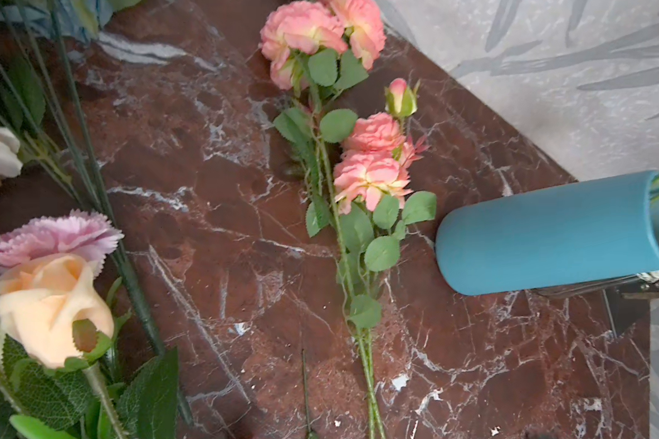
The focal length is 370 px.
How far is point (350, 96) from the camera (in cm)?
41.0
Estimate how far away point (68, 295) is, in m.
0.188
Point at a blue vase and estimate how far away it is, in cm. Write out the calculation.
Pixel: (587, 230)
Edge pixels: (552, 188), (567, 283)
Size in the image = √((567 - 552)² + (283 - 188)²) = 96 px
Real size ≈ 8.2 cm
Depth = focal length × real size / size in the image = 370 × 8.2 / 96 = 31.6 cm
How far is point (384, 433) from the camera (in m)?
0.375
